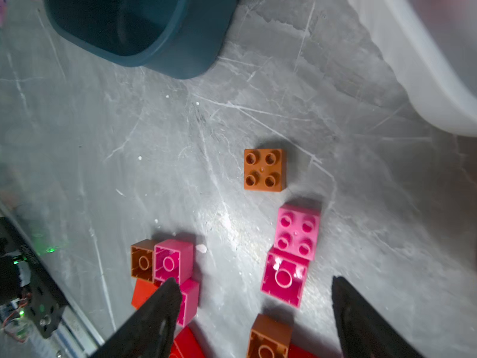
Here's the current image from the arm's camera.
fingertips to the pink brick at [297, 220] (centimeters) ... 6.9
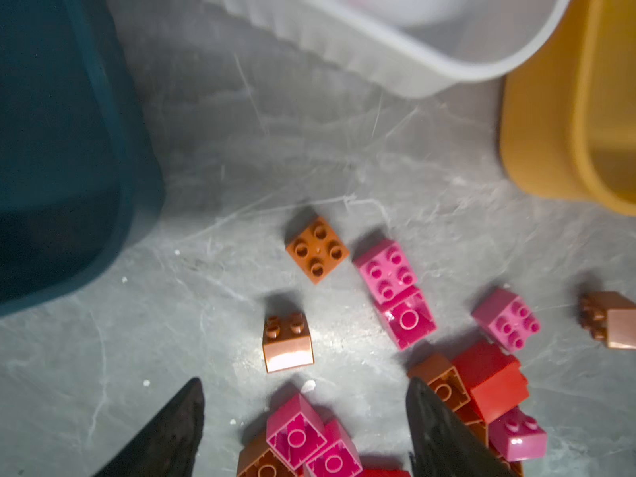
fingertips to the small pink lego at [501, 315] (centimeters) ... 18.0
